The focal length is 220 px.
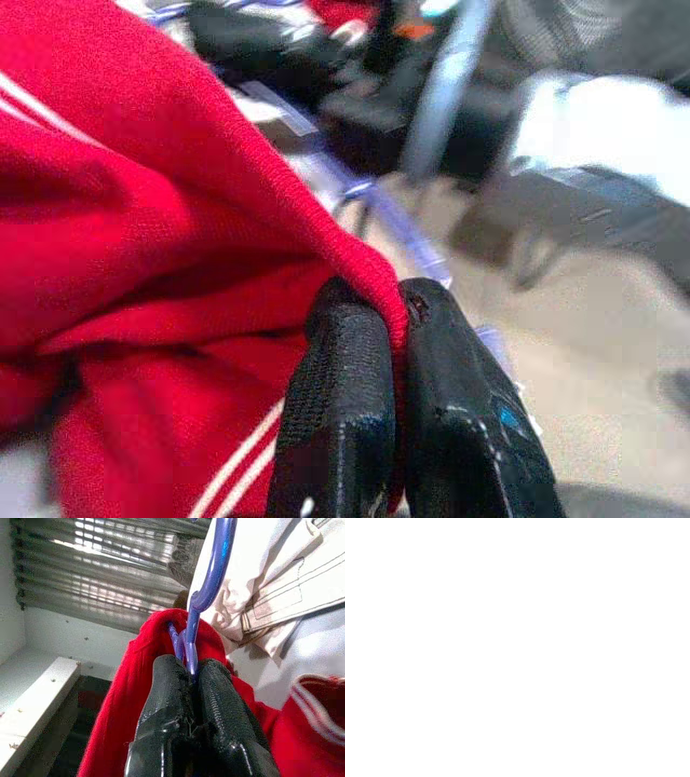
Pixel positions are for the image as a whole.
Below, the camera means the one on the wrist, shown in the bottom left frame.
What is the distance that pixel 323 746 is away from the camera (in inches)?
5.18

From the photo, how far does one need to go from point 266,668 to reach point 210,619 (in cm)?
9.3

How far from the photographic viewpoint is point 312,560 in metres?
0.188

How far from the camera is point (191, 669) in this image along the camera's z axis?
0.086 metres

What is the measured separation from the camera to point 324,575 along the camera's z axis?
17.2 cm

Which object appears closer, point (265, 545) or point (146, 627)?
point (146, 627)

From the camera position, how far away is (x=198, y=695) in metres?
0.075

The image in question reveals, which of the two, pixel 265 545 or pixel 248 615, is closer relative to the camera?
pixel 265 545

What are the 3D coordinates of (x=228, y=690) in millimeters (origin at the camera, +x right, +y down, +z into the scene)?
(17, 14, 69)

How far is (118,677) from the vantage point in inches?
4.58

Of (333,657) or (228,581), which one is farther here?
(228,581)

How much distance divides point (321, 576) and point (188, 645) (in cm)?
14.9

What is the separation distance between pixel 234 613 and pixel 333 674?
14.6cm

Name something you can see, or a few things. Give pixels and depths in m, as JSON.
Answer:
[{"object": "thin purple bar", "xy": [189, 647], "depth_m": 0.094}, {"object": "cream garment", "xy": [280, 587], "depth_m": 0.224}]

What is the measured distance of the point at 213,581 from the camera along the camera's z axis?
0.069 m

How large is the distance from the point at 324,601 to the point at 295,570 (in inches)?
2.02

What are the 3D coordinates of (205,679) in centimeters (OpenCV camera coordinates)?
(1.1, 1.2, 7.6)

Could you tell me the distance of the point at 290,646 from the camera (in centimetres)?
22.8
